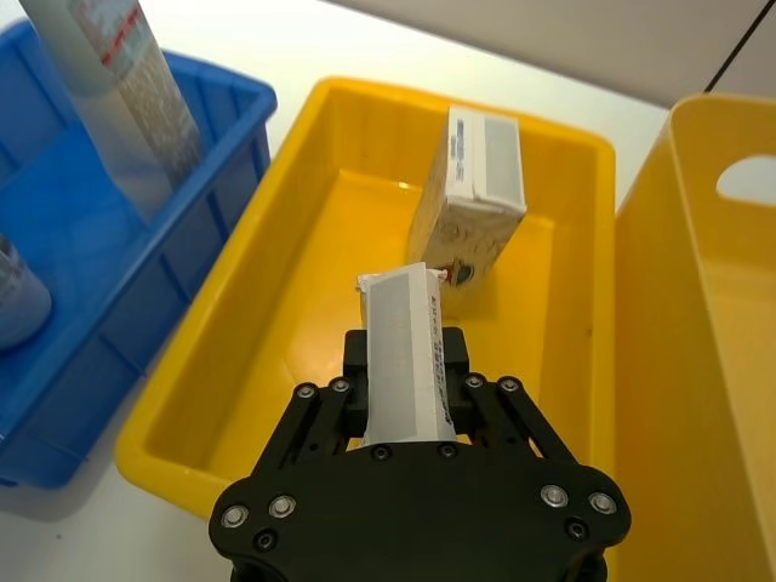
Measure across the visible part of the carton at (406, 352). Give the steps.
True span: about 2.5 cm
Endpoints: (366, 355), (444, 351)
Span in pixels = sqrt((444 - 366)^2 + (355 - 351)^2) = 78 px
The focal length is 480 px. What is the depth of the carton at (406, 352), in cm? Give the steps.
Depth = focal length * true span / span in pixels = 480 * 2.5 / 78 = 15.4 cm
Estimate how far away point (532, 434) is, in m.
0.134
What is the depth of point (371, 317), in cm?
16.2
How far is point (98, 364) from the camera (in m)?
0.212
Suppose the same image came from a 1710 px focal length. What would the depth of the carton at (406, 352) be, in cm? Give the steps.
Depth = focal length * true span / span in pixels = 1710 * 2.5 / 78 = 54.8 cm
